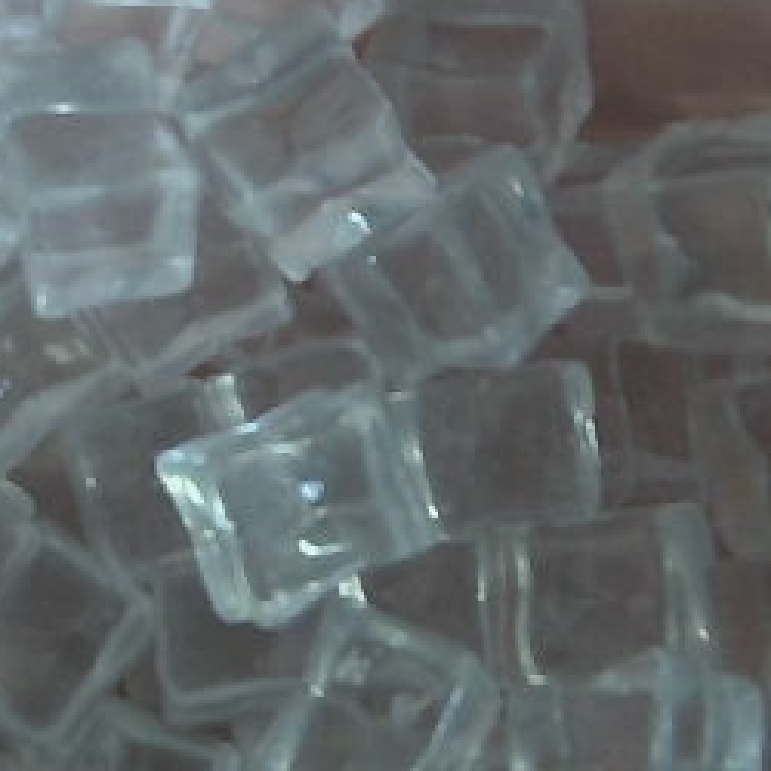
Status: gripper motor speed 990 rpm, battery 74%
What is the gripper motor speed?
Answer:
990 rpm
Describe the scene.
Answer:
Many clear, cube-like pieces are heaped together at different angles, filling nearly the whole view. Light glints off some of their edges, and a dull reddish-brown background shows at the top right. The image is somewhat soft and hazy.
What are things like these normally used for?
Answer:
If they are ice cubes, as they appear to be, they are normally used to chill drinks.
Could you tell me the width of the ice at x=279, y=504, in centimeters? Answer in JSON.
Answer:
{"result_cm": 2.2}
What length does the ice at x=279, y=504 have, in centimeters? Answer in JSON.
Answer:
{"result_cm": 3.0}
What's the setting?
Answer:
A close-up of a loose pile; no surface is clearly visible
